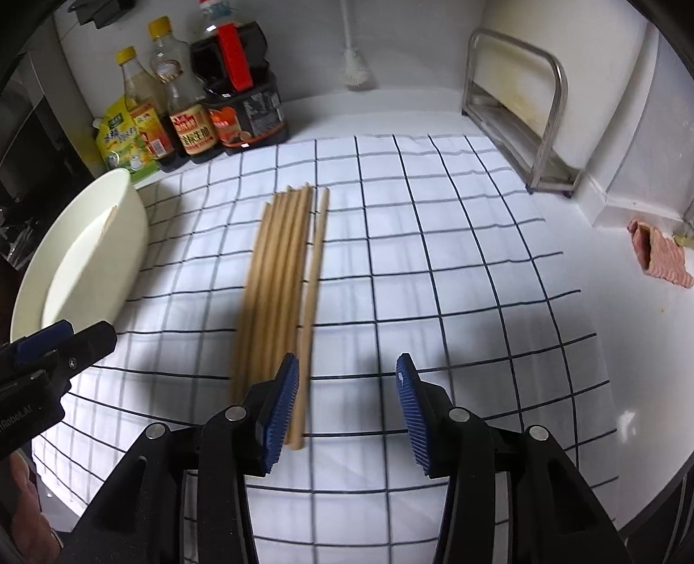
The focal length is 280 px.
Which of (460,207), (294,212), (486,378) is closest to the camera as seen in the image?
(486,378)

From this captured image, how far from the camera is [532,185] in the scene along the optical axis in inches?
9.70

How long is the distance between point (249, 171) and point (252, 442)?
0.309 metres

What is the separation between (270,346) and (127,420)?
0.163 metres

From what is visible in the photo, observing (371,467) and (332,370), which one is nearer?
(371,467)

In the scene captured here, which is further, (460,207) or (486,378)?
(460,207)

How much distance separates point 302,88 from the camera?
34.9cm

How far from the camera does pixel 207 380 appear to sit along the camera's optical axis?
18.1cm

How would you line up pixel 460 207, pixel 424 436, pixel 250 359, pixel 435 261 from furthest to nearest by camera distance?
pixel 460 207, pixel 435 261, pixel 250 359, pixel 424 436

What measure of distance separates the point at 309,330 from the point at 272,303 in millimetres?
39

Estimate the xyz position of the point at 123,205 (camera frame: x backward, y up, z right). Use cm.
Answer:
(-20.4, 8.3, -22.7)

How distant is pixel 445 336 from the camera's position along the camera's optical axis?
0.600ft

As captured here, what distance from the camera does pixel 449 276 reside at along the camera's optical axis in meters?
0.207

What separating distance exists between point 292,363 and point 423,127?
1.250ft

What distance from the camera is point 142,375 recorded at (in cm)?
18.6

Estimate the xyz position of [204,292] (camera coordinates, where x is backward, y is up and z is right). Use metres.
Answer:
(-0.225, -0.008, -0.129)

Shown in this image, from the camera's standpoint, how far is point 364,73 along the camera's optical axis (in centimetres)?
32.2

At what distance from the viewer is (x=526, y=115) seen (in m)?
0.224

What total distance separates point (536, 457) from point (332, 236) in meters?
0.221

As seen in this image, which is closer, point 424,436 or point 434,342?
point 424,436

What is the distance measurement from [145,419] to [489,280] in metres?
0.308

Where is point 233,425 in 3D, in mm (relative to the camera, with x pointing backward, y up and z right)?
(-66, -40, -33)

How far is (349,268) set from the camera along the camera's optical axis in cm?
22.2
